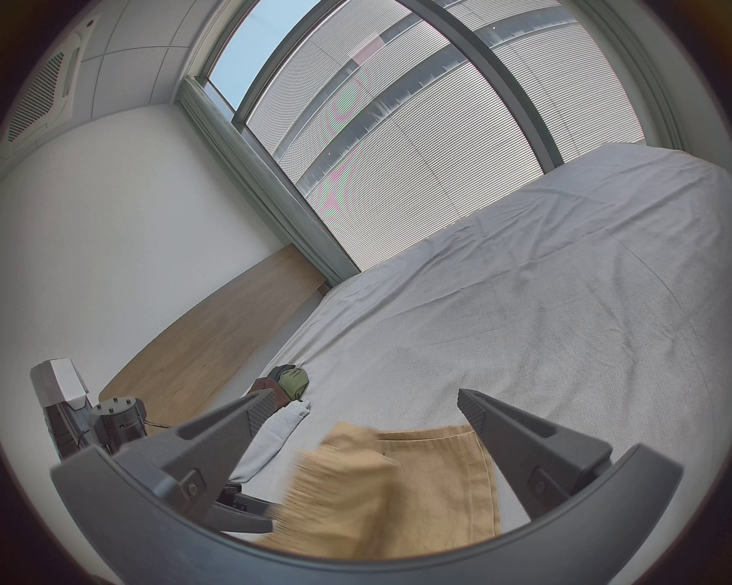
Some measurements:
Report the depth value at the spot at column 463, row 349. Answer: 294 mm
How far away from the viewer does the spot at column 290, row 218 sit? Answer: 1263 mm
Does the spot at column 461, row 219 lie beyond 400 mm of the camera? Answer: yes
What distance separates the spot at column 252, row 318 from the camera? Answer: 1006 mm
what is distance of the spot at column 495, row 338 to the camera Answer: 266 mm
